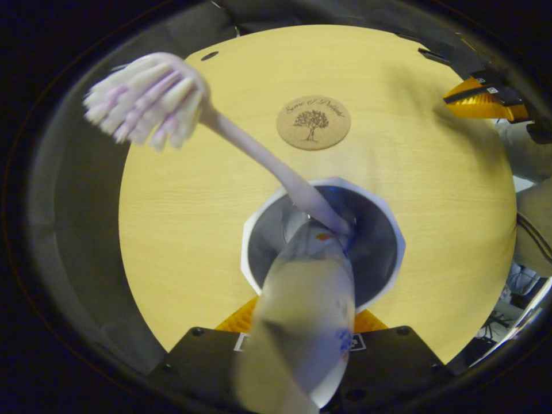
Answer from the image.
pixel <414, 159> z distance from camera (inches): 7.3
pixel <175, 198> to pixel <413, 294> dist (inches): 16.1
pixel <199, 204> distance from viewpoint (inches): 10.8
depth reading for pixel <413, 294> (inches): 6.8
